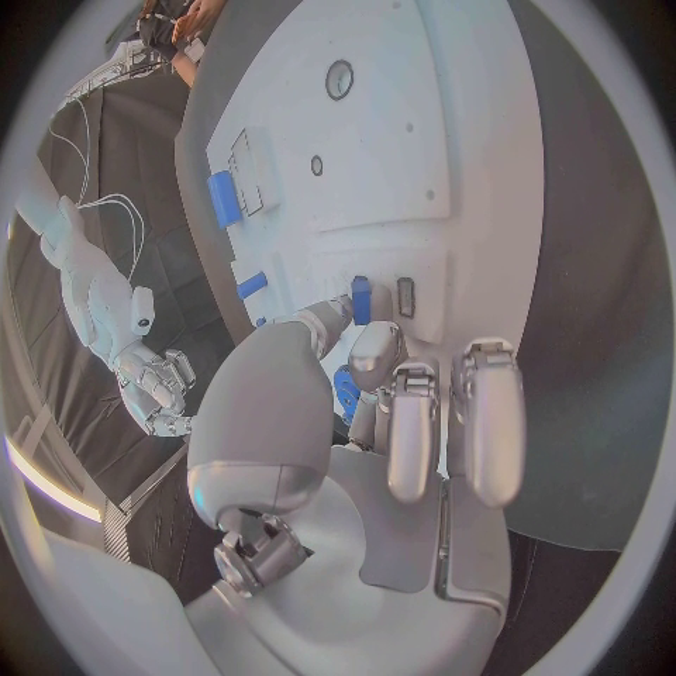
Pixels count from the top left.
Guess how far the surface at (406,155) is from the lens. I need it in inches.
3.1
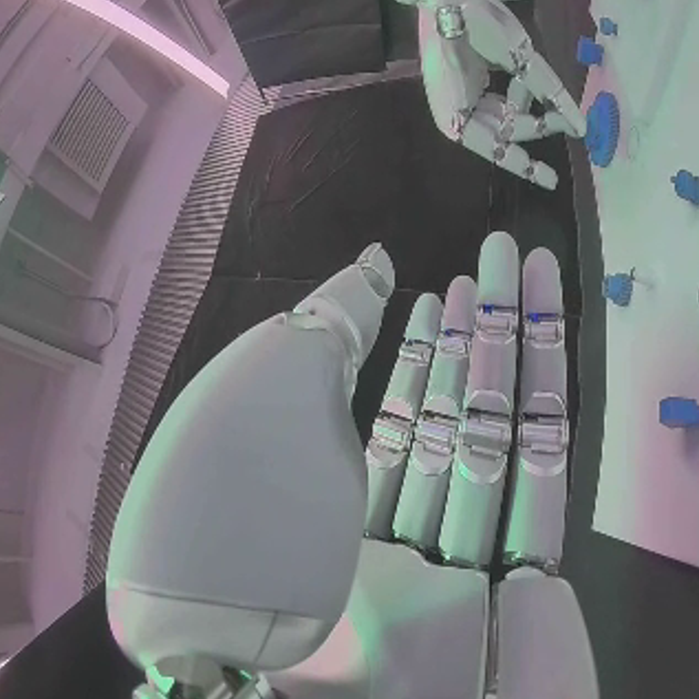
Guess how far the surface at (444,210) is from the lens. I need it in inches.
31.2
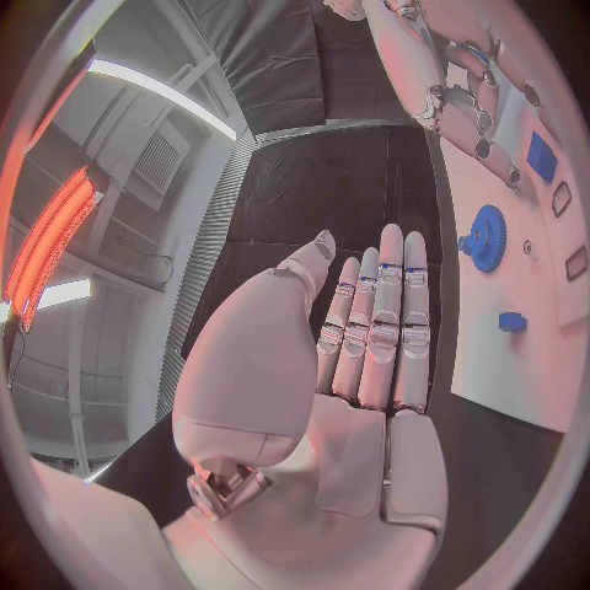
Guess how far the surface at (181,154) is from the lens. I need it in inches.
57.8
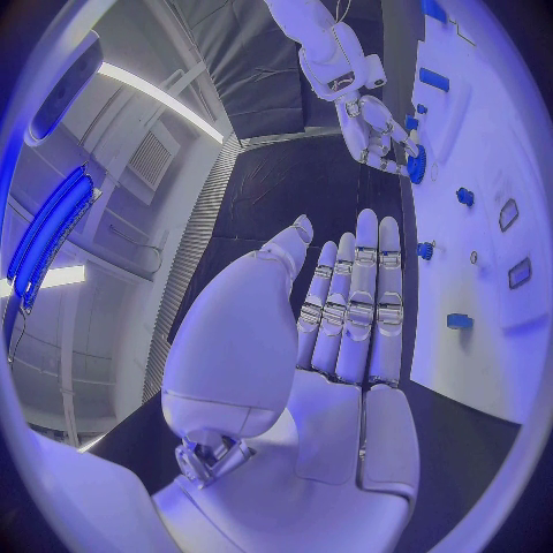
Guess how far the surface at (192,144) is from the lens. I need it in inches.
69.8
